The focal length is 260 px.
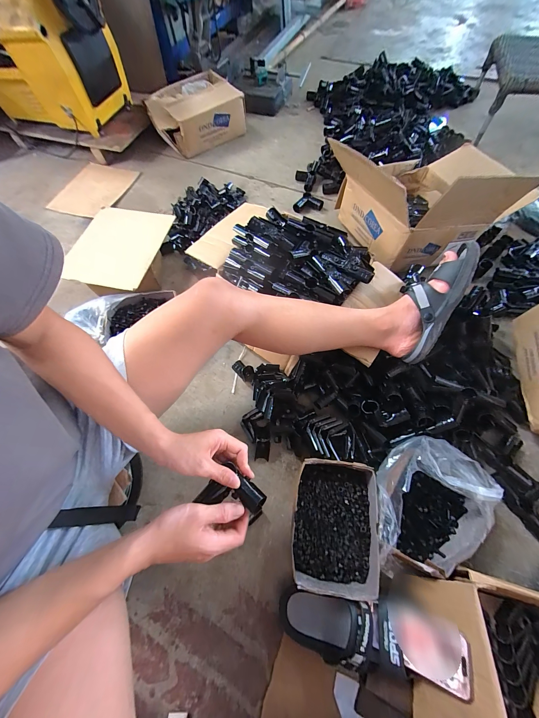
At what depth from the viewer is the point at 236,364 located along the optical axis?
0.704m

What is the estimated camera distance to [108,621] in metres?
0.348

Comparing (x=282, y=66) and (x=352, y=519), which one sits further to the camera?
(x=282, y=66)

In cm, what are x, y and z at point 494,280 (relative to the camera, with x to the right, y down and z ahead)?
(67.3, -23.5, 78.0)

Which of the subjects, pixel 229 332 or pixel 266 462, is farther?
pixel 266 462

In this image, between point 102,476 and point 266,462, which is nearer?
point 102,476

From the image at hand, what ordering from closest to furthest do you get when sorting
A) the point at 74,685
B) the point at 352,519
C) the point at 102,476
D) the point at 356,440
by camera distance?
1. the point at 74,685
2. the point at 102,476
3. the point at 352,519
4. the point at 356,440

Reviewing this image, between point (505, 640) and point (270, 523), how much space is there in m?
0.408

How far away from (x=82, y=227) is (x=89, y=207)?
0.124 metres

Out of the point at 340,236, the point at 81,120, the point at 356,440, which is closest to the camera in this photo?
the point at 356,440

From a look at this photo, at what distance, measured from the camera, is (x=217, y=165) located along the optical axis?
1.093 m

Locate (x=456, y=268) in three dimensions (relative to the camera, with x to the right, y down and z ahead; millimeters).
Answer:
(354, -171, 494)

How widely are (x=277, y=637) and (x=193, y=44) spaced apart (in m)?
2.239

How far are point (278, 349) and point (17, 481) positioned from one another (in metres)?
0.412

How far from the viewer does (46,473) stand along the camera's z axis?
0.293 metres

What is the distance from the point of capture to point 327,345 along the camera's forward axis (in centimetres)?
54.6

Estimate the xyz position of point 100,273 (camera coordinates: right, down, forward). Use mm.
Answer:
(-592, -302, 914)

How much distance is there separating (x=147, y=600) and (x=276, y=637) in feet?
0.849

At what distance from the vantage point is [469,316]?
59.2cm

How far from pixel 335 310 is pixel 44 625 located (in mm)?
590

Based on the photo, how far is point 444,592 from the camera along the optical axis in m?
0.420

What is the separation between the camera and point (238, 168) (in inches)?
42.56

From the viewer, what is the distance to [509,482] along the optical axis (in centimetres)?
55.6
